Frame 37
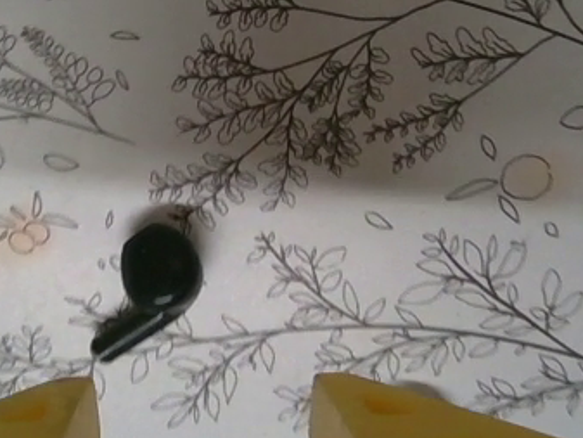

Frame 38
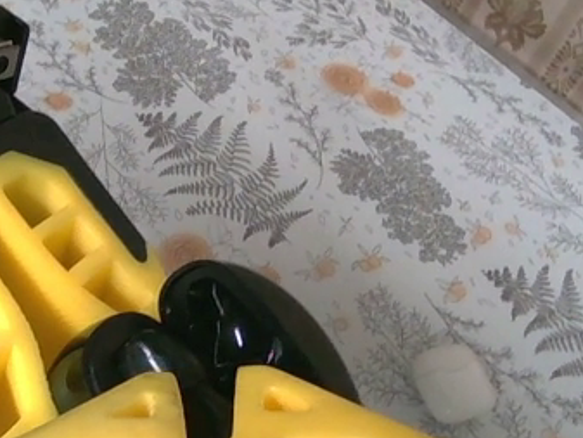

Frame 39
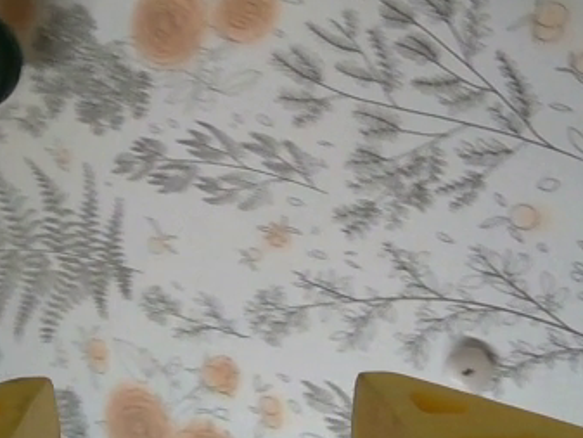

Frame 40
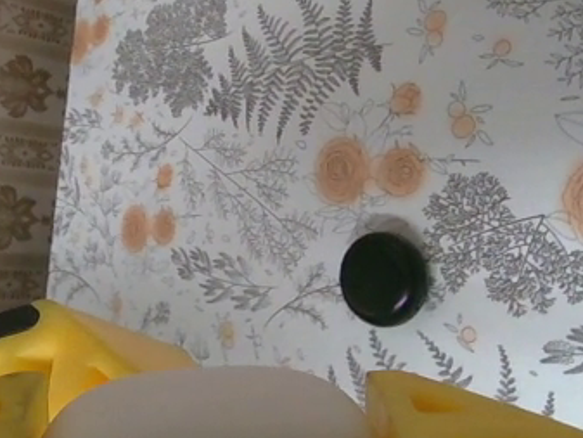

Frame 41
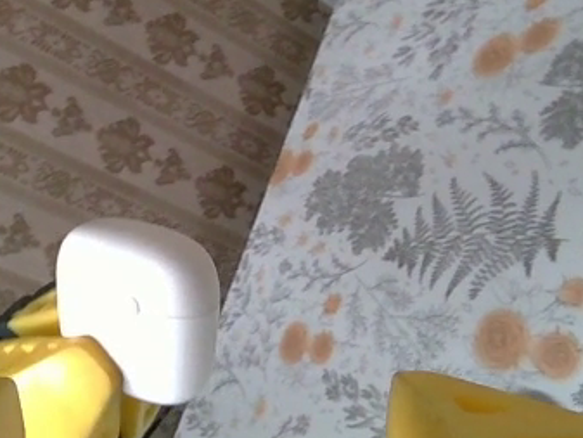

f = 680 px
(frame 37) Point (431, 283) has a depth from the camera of 13.8 centimetres.
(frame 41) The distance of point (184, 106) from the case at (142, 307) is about 66.8 centimetres.
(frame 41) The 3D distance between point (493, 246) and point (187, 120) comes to 42.6 centimetres.
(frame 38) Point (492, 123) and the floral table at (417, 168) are 9.9 centimetres apart.
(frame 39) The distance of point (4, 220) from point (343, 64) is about 21.3 centimetres.
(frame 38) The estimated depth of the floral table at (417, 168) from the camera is 56.5 centimetres.
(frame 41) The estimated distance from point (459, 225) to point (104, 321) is 41.0 centimetres.
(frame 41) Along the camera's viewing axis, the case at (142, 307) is 16.2 centimetres out.
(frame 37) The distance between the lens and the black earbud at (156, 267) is 12.5 centimetres.
